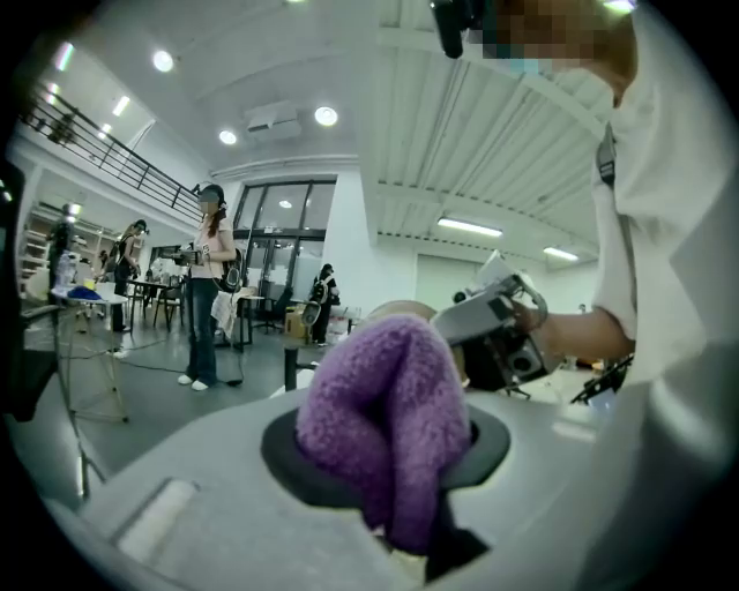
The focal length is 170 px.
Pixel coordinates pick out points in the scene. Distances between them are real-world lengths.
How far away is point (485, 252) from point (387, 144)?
4144 mm

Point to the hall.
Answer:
[210, 289]

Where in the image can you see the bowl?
(397, 308)

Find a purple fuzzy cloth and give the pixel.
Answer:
(387, 421)

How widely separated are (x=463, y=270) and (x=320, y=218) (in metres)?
4.36

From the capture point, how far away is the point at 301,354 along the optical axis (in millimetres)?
2394

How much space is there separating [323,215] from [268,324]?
11.009 feet

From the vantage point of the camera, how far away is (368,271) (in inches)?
171.30

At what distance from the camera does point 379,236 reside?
441.2 centimetres

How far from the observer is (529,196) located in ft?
6.46

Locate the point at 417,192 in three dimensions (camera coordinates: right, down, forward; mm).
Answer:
(603, -1536, 2413)

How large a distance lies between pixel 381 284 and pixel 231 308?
3225mm

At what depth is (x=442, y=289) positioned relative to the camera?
4519 mm

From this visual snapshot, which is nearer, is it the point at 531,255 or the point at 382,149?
the point at 382,149

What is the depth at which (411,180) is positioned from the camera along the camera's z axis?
7.412 ft

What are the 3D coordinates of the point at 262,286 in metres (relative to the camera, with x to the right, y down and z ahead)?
(-3.320, -0.169, 4.502)

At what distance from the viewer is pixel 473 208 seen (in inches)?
96.10

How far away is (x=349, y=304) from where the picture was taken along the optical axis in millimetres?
4255

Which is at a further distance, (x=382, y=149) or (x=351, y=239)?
(x=351, y=239)

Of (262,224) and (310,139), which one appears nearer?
(310,139)
